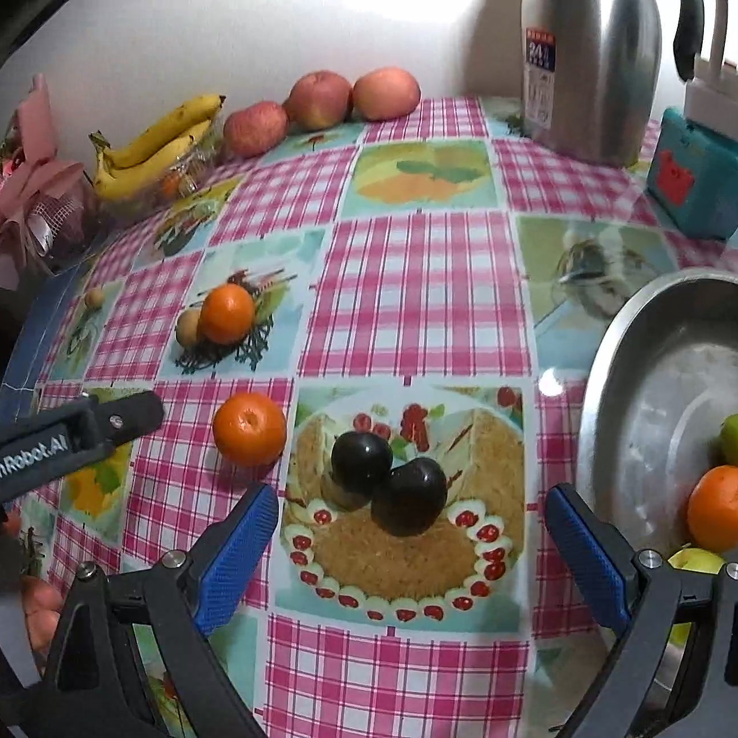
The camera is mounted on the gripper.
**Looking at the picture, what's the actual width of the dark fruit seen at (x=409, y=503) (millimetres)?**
~26 mm

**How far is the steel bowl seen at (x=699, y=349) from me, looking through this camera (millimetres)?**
~150 mm

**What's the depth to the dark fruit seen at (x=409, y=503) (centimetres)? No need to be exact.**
~13 cm

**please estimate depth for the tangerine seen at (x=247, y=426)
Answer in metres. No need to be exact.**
~0.14 m

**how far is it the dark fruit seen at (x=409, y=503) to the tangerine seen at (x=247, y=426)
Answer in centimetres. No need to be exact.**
~8 cm

